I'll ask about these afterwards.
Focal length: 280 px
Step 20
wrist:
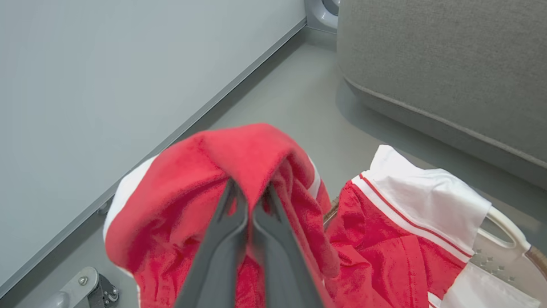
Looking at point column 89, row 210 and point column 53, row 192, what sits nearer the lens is point column 53, row 192.
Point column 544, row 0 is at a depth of 0.272 m.
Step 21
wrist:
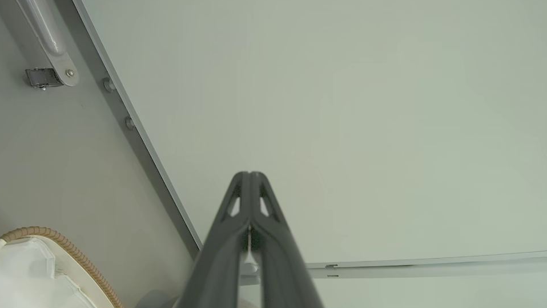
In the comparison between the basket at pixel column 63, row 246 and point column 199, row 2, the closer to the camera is the basket at pixel column 63, row 246.
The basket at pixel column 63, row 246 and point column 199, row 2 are 0.482 m apart.
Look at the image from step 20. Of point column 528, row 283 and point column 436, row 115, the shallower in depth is point column 528, row 283.
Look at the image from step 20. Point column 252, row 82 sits 0.742 m from the camera.
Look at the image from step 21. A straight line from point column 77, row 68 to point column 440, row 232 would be 1.003 m long.
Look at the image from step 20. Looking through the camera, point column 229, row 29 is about 0.570 m away.
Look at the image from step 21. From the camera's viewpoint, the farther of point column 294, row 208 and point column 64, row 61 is point column 294, row 208.
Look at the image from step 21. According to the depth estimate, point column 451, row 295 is 0.909 m from the camera.
